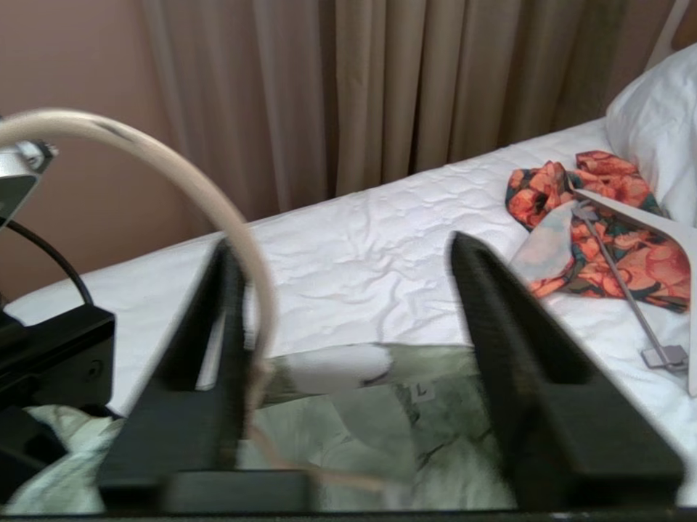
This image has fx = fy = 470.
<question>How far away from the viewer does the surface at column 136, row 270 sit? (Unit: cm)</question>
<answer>around 82.9 centimeters</answer>
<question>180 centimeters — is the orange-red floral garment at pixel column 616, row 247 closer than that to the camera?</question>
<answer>yes</answer>
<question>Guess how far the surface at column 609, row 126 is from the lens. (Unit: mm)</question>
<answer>around 1145 millimeters</answer>
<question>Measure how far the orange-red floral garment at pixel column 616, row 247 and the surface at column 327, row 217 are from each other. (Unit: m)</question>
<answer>around 0.511 meters</answer>
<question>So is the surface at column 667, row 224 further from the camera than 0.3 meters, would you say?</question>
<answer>yes</answer>
